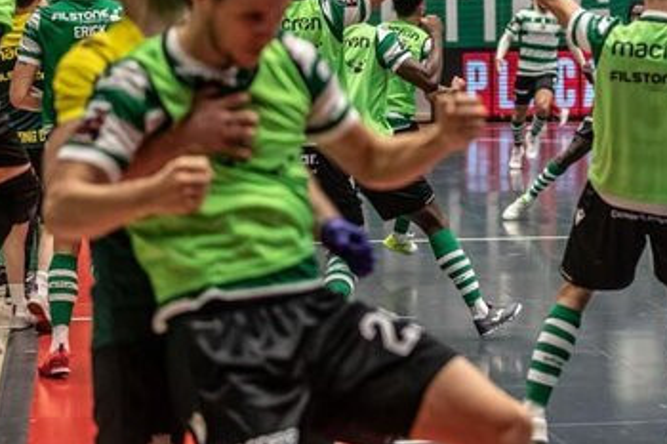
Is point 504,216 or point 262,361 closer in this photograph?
point 262,361

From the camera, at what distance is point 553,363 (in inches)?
316

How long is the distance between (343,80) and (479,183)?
9.64m

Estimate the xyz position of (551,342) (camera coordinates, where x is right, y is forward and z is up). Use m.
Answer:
(0.90, 7.99, -0.50)

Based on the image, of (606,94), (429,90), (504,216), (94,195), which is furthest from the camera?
(504,216)

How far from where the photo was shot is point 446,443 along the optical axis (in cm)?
470

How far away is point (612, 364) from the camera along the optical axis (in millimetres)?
10112

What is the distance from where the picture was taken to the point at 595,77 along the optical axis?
26.4 feet

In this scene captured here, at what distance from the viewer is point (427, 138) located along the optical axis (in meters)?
4.90

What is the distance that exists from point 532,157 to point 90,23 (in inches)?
571

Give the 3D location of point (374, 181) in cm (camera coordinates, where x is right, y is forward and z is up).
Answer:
(11, 505, 10)

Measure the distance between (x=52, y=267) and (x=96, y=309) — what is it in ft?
16.7

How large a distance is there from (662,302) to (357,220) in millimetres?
2605

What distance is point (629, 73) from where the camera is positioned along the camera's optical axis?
7.77 metres

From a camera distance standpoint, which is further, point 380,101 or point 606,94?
point 380,101

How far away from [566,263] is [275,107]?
3.54m

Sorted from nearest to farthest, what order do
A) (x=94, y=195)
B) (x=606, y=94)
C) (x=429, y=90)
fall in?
(x=94, y=195)
(x=606, y=94)
(x=429, y=90)

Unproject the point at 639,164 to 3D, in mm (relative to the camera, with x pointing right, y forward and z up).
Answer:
(1233, 7765, 230)

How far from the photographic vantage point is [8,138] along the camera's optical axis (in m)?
10.00

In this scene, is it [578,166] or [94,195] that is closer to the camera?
[94,195]

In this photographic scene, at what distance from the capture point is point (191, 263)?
15.1 ft

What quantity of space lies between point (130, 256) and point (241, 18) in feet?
2.67

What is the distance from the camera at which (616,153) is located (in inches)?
309
